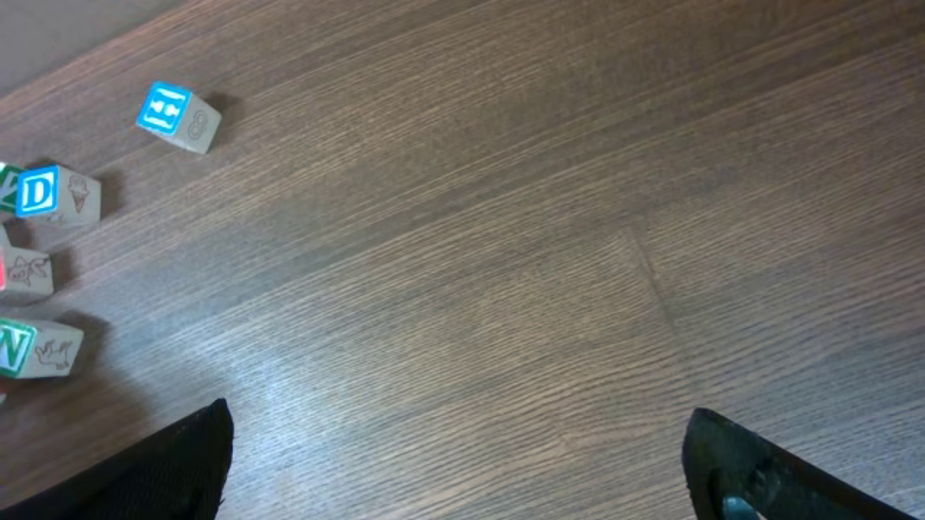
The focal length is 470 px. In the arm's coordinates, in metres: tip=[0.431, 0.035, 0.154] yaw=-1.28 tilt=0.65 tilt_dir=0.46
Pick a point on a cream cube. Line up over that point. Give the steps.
Cream cube: pixel (39, 344)
Spot straight below the gripper: (499, 387)
Gap right in the picture ≈ -0.270 m
Gap up in the picture ≈ 0.021 m
Picture right, in the arm's axes = (cos(yaw), sin(yaw)) = (cos(-1.28), sin(-1.28)) = (0.287, -0.958)
Picture up, in the arm's axes = (-sin(yaw), cos(yaw)) = (0.958, 0.287)
Move = gap right * picture right + gap up * picture up = -0.270 * (0.287, -0.958) + 0.021 * (0.958, 0.287) = (-0.057, 0.265) m
New position = tip + move = (0.431, 0.035) + (-0.057, 0.265) = (0.374, 0.300) m
Distance to move = sqrt((-0.057)^2 + 0.265^2) = 0.271 m
Lined up before moving (within 0.02 m)? 0.271 >= 0.02, so no
